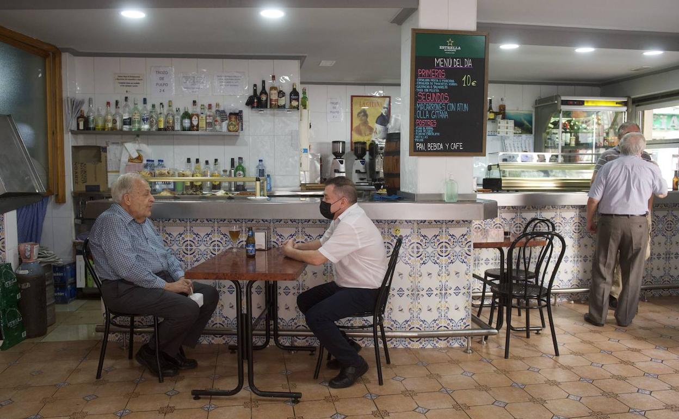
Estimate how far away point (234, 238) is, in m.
3.539
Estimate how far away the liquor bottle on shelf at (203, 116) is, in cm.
618.8
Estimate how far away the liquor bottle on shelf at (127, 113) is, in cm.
607.4
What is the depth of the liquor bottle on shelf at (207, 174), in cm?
641.0
